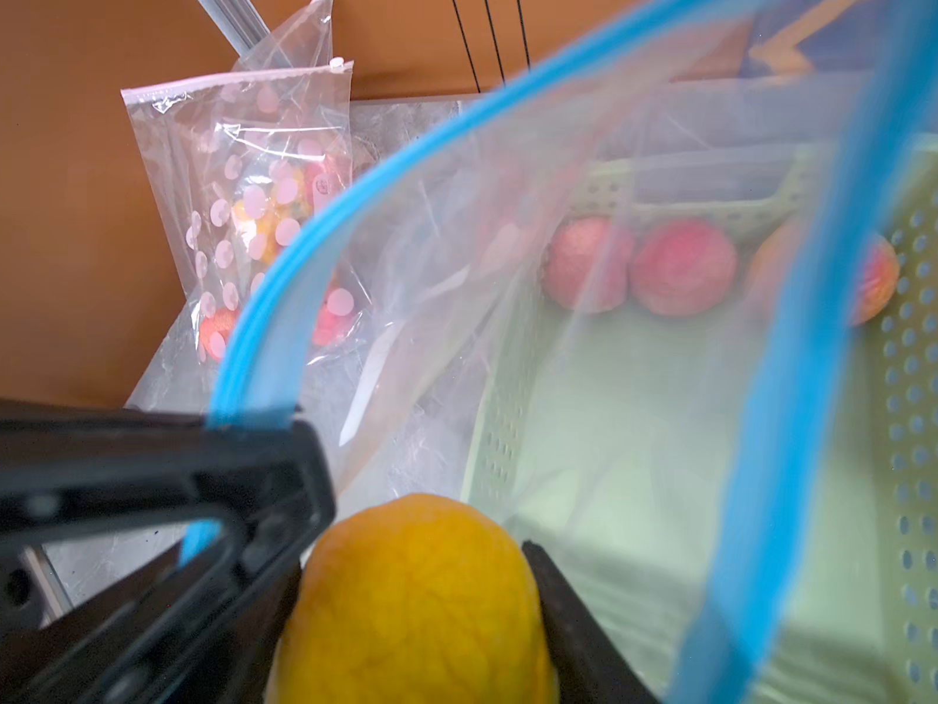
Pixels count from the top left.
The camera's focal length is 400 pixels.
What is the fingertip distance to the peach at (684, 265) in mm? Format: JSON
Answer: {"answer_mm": 256}
